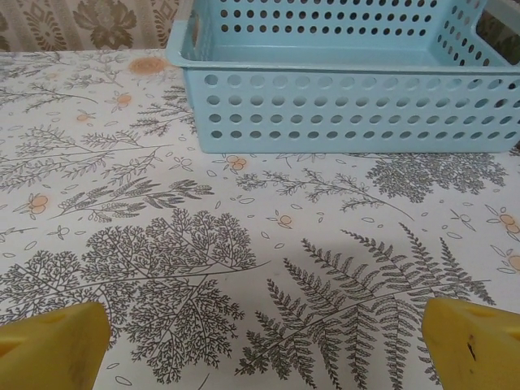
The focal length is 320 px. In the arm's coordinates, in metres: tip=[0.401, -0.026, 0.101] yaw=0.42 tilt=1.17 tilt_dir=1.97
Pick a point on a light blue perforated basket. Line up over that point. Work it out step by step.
Light blue perforated basket: at (288, 76)
Where the gripper would land: (259, 382)
Offset right in the picture ≈ 0.018 m
Offset up in the picture ≈ 0.157 m
Picture right, in the arm's axes = (cos(yaw), sin(yaw)) = (cos(0.42), sin(0.42)) = (0.913, 0.408)
Picture up, in the arm's axes = (-sin(yaw), cos(yaw)) = (-0.408, 0.913)
Move = offset right * picture right + offset up * picture up = 0.018 * (0.913, 0.408) + 0.157 * (-0.408, 0.913) = (-0.048, 0.151) m
Goal = tip + move = (0.401, -0.026) + (-0.048, 0.151) = (0.353, 0.125) m
Distance to move = sqrt((-0.048)^2 + 0.151^2) = 0.158 m
Lined up to begin with (within 0.02 m)? 0.158 >= 0.02, so no
